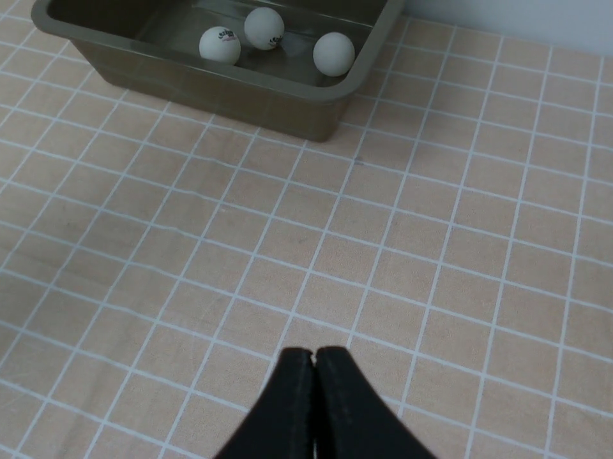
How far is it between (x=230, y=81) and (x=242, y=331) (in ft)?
0.640

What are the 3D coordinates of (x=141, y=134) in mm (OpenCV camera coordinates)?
(-154, -89, 541)

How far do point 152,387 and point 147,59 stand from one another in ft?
0.848

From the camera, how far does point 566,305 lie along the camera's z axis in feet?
1.427

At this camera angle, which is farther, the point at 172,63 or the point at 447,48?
the point at 447,48

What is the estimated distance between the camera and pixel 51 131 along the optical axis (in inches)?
21.55

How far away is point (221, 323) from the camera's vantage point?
436mm

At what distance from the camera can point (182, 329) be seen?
0.435m

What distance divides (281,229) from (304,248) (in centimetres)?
2.8

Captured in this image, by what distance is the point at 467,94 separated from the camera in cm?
55.3

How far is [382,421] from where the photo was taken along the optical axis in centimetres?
8.5

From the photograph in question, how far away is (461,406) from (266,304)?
0.157 meters

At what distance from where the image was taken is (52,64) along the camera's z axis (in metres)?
0.597

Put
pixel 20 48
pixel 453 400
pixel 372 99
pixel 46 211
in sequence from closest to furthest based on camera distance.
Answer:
pixel 453 400
pixel 46 211
pixel 372 99
pixel 20 48

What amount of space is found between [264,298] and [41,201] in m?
0.221

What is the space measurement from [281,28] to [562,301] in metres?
0.368

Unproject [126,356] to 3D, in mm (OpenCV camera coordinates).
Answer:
(-133, 94, 425)

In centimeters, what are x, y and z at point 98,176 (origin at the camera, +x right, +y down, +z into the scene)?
(-18.6, -4.8, 51.6)

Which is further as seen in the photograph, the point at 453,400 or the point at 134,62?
the point at 134,62

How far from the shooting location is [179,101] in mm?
549

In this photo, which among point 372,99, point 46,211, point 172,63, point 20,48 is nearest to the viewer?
point 172,63

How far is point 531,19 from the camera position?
576 mm
